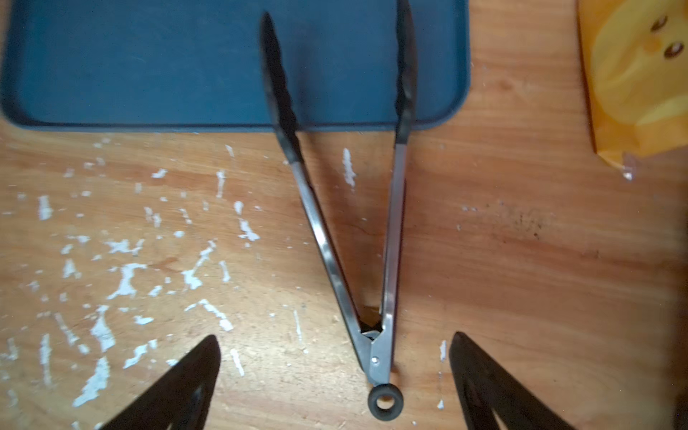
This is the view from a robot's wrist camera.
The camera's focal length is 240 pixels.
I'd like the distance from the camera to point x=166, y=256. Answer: approx. 190 millimeters
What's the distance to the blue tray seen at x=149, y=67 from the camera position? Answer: approx. 205 millimeters
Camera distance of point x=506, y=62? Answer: approx. 190 millimeters
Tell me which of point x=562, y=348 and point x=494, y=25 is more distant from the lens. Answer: point x=494, y=25
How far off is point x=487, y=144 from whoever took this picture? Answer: approx. 184 millimeters
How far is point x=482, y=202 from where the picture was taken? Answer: approx. 179 millimeters
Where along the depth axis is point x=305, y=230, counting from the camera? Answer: approx. 185 millimeters
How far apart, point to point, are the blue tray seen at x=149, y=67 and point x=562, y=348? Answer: approx. 376 millimeters
